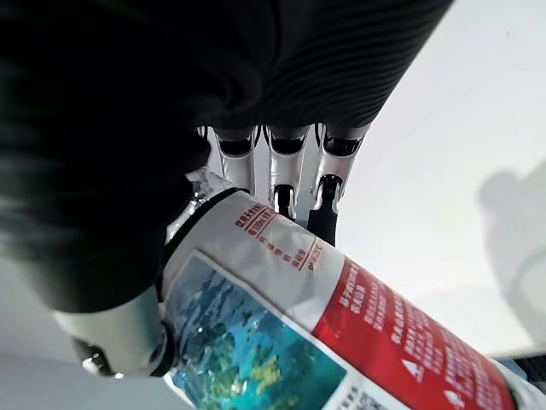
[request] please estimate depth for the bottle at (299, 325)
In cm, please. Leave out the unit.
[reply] 7.7
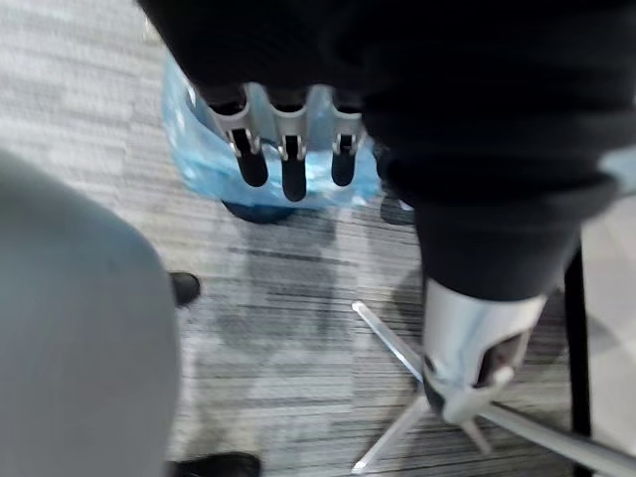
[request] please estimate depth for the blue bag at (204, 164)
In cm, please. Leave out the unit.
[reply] 24.5
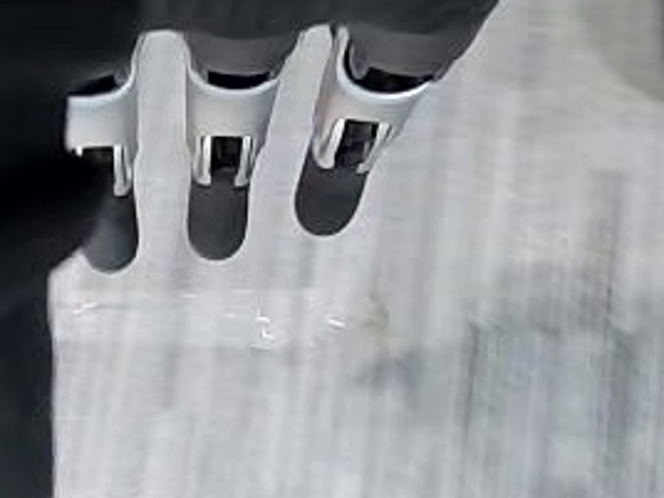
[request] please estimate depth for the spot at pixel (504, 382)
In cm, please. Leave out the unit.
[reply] 58.4
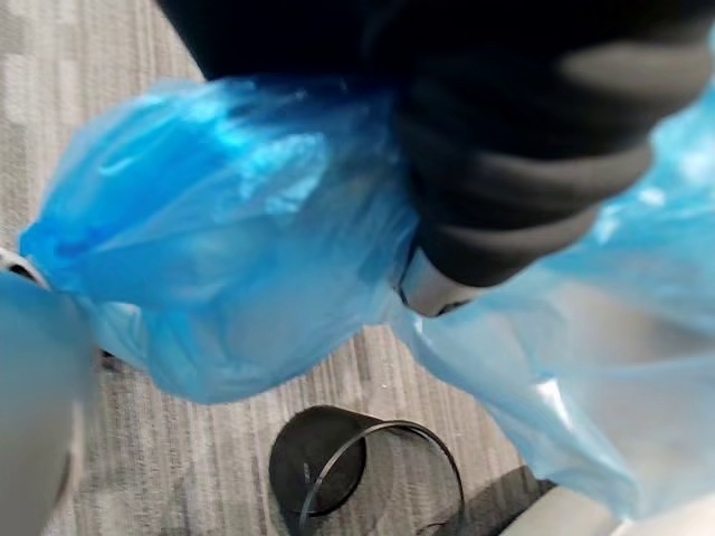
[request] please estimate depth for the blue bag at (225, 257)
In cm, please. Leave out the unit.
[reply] 7.9
